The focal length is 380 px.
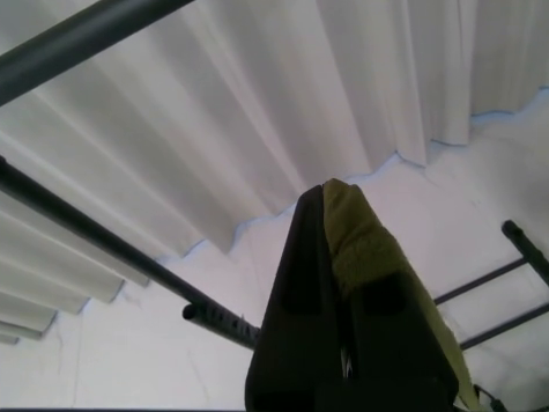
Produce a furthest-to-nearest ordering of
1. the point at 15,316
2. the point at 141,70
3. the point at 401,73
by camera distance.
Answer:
the point at 15,316
the point at 401,73
the point at 141,70

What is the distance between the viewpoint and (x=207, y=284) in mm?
1483

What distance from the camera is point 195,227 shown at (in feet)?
4.514

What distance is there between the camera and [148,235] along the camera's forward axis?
1444mm

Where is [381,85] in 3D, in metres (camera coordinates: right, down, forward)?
(0.340, -0.379, 1.157)

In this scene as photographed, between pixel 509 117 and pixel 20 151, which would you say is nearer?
pixel 20 151

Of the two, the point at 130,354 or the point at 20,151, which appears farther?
the point at 130,354

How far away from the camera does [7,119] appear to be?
95.3 centimetres

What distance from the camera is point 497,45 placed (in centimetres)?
112.5

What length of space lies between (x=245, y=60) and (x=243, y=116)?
0.208 metres

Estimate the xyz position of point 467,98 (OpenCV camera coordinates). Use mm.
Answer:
(631, -349, 1181)

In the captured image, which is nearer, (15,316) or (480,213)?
(480,213)

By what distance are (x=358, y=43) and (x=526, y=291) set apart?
2.824ft

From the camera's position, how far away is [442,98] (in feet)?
3.981

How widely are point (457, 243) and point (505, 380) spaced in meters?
0.418

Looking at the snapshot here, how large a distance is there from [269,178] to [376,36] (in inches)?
23.41

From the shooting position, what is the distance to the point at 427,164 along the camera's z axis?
53.80 inches

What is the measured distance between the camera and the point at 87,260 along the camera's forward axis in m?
1.443

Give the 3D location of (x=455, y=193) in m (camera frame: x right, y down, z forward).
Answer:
(0.644, -0.042, 1.286)

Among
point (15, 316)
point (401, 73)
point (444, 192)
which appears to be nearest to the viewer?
point (401, 73)

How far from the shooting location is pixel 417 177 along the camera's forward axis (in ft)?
4.521

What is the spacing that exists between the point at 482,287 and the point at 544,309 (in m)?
0.166

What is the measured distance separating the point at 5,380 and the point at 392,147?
1.858 m
